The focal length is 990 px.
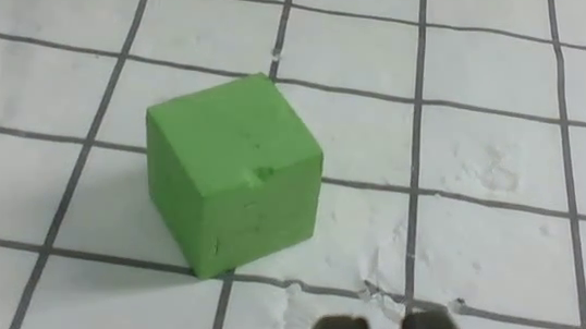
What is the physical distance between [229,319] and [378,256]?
4.6cm

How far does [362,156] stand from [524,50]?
3.26 inches

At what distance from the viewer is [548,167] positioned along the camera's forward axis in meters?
0.304

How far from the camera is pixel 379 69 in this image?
1.087 feet

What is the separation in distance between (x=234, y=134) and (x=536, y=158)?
10.6 cm

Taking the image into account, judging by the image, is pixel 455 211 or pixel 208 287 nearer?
pixel 208 287

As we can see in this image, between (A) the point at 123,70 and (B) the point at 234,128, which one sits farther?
(A) the point at 123,70

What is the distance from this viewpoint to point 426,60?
33.7cm

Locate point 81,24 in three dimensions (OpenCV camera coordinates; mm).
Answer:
(-71, -47, 337)

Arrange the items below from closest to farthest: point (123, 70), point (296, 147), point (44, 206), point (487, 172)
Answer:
point (296, 147)
point (44, 206)
point (487, 172)
point (123, 70)

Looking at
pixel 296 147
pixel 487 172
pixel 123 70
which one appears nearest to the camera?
pixel 296 147

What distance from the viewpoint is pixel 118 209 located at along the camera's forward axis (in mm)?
281

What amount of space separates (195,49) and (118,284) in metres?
0.099

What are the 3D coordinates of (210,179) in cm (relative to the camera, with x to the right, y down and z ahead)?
(-2.0, 0.4, 24.3)

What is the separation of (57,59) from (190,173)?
10.1 cm

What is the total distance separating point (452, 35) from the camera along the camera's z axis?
34.7cm

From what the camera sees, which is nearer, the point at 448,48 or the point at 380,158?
the point at 380,158

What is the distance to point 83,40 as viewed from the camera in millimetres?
331

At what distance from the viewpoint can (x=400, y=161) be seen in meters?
0.302

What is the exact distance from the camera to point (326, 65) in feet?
1.087

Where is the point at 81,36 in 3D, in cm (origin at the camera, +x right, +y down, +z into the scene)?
(-7.0, -4.3, 33.2)

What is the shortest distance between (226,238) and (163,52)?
9.6cm

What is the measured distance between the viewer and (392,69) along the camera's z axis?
332mm
